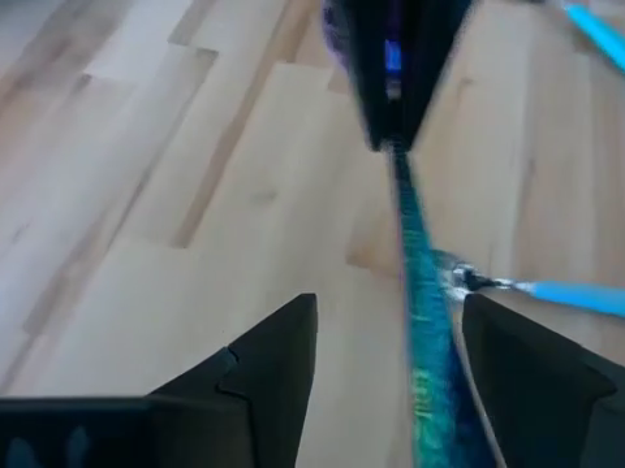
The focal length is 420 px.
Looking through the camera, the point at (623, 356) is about 19.5 cm away.
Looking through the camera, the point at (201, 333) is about 22.3 cm away.
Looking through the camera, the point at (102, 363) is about 22.1 cm away.
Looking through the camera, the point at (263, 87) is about 29.8 cm away.
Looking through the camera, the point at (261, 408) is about 6.4 cm away.
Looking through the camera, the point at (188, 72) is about 31.1 cm away.
